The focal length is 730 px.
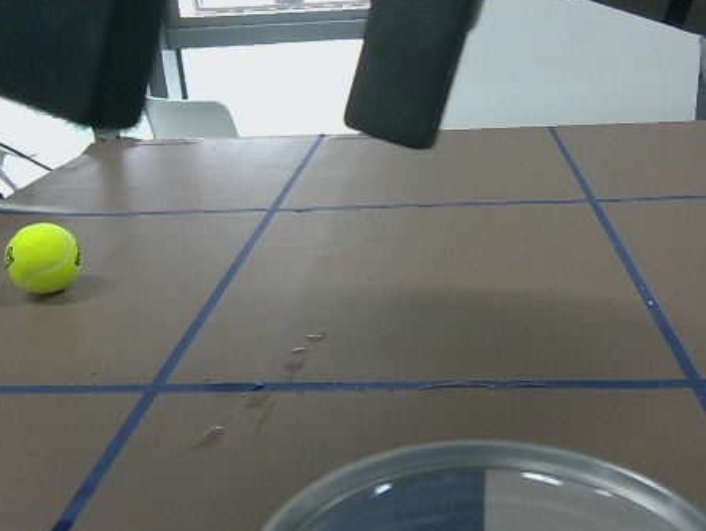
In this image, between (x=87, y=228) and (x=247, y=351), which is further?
(x=87, y=228)

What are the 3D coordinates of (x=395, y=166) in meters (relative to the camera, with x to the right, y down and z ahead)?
(0.063, -0.145, 1.069)

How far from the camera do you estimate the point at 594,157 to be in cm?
104.7

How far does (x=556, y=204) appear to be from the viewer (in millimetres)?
876

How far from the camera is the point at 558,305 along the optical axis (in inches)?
25.17

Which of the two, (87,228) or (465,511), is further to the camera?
(87,228)

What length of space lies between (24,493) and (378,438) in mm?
220

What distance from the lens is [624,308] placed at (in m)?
0.63

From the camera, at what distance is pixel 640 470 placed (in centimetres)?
44.1

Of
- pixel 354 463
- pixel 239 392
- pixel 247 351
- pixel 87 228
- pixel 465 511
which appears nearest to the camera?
pixel 465 511

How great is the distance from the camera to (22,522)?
44.9cm

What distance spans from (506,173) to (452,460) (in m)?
0.62

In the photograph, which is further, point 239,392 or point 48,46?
point 239,392

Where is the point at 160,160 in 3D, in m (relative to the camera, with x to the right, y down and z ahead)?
(-0.307, -0.169, 1.190)

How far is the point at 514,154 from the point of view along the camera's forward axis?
1.09 metres

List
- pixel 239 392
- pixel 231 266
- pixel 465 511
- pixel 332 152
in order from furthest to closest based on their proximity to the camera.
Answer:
pixel 332 152 → pixel 231 266 → pixel 239 392 → pixel 465 511

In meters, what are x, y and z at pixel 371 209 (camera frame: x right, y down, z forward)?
(0.024, -0.070, 0.909)

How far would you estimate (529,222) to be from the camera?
0.83 metres

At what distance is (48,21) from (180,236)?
0.76 metres

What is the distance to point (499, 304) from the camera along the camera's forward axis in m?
0.65

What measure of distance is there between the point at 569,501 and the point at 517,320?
0.22m

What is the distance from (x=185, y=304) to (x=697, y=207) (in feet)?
1.92

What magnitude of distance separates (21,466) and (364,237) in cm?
42.7
